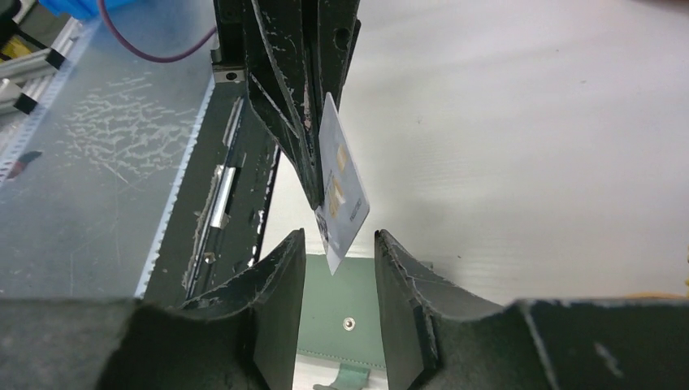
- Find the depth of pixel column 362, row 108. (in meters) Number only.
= 0.360
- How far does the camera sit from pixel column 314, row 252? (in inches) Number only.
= 11.9
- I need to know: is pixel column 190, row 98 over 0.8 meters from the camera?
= No
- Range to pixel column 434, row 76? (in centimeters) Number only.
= 34.9
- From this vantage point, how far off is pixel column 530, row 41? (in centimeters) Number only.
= 33.0
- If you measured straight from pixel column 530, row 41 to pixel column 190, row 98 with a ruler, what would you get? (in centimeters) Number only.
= 40.0
